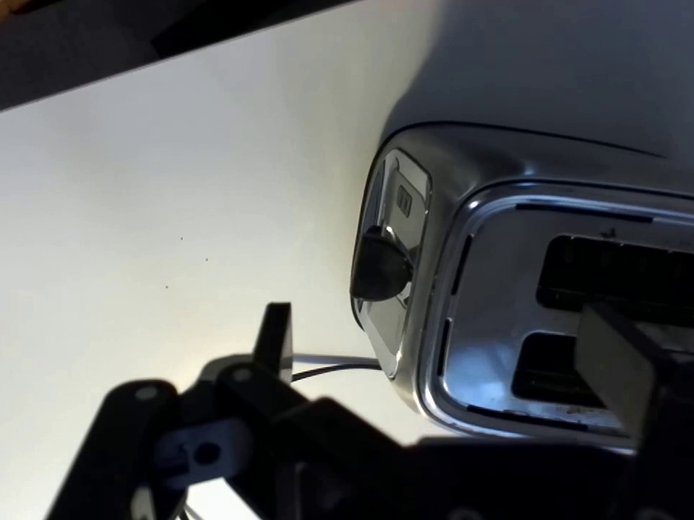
1. Please estimate how far the toast ejector lever at x=382, y=269 lies from the surface at x=462, y=316.
1. 0.053 metres 2. 0.082 metres
1
2. How long would a straight line from the surface at x=478, y=76 to the surface at x=30, y=40 be?
1. 1.067 metres 2. 0.722 metres
1
3. please estimate depth for the toast ejector lever at x=382, y=269
1. 0.597 metres 2. 0.289 metres 3. 0.068 metres 4. 0.140 metres
2
4. Give me the depth of the surface at x=501, y=50.
1. 0.238 metres 2. 0.398 metres 3. 0.665 metres
2
5. What's the depth of the surface at x=567, y=388 in this frame?
1. 0.273 metres 2. 0.430 metres 3. 0.678 metres
1
